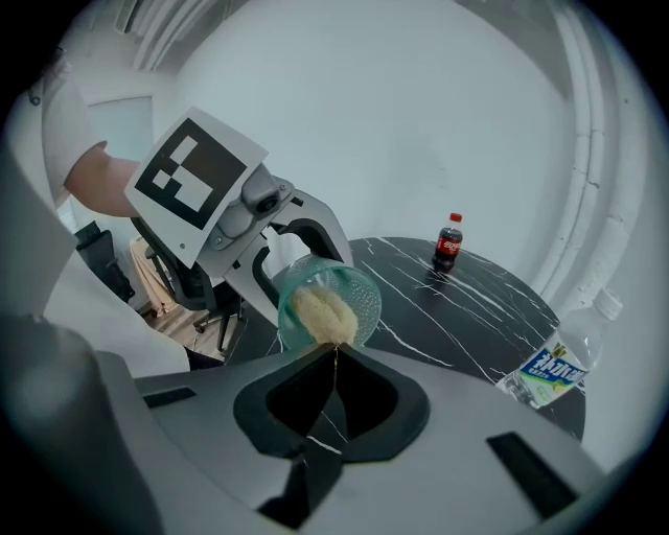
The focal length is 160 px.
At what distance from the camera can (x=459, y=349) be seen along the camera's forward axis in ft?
0.683

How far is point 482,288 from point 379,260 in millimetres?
297

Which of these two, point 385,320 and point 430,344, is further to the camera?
point 385,320

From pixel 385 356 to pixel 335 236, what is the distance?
0.114m

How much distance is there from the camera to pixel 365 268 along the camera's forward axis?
1.406 feet

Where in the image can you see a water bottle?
(554, 366)

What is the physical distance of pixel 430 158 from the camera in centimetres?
54.0

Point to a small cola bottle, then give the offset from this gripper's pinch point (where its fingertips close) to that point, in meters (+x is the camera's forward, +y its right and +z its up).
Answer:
(448, 243), offset (0.235, 0.287, 0.110)

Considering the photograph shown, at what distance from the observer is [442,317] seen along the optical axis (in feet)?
0.887

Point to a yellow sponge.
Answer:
(322, 311)

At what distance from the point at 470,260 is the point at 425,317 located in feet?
1.155

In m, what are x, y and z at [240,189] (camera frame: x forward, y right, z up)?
(0.088, -0.062, 0.051)

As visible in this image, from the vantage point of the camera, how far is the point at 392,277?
387mm

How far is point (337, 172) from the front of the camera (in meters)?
0.734

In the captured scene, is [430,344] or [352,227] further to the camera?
[352,227]

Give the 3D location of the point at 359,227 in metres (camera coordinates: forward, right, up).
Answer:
(0.847, 0.126, 0.218)

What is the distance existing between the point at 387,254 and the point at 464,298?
0.841 feet

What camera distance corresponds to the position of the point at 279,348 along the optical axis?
233 millimetres

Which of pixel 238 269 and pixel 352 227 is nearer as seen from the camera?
pixel 238 269

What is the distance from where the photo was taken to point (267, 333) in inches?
10.08
